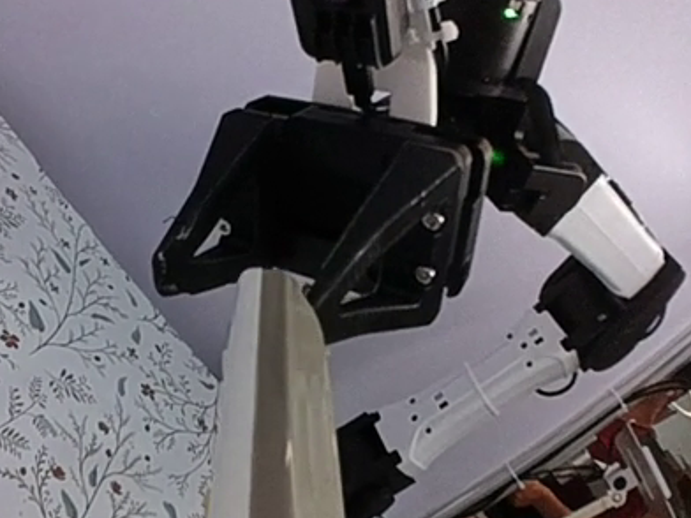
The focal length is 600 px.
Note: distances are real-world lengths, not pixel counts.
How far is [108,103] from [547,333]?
569 millimetres

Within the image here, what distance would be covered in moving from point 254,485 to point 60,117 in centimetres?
73.5

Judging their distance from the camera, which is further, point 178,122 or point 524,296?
point 524,296

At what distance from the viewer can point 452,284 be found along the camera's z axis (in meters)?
0.232

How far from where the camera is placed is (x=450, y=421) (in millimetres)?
525

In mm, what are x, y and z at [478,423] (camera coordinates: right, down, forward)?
(124, 149, 530)

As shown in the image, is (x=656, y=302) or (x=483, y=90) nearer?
(x=483, y=90)

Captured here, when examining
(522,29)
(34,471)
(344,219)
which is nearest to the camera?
(344,219)

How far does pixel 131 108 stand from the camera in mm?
695

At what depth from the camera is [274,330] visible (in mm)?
119

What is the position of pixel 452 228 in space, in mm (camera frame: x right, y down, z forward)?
(37, -11, 205)

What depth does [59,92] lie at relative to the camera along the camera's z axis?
687 millimetres

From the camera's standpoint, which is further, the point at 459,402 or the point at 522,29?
the point at 459,402

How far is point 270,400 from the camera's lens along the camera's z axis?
101 millimetres

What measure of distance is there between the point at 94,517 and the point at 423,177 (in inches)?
13.19

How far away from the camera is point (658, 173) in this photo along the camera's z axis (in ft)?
2.378

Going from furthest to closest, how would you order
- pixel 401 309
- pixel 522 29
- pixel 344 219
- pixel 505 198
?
pixel 505 198, pixel 522 29, pixel 344 219, pixel 401 309

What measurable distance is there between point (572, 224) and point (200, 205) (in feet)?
0.892

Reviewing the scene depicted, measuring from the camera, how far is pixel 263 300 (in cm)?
12.8

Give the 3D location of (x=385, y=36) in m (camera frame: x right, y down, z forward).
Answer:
(0.014, -0.072, 0.187)

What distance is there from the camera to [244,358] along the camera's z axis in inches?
4.42

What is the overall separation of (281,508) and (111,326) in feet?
1.748

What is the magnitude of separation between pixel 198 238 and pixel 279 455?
110mm
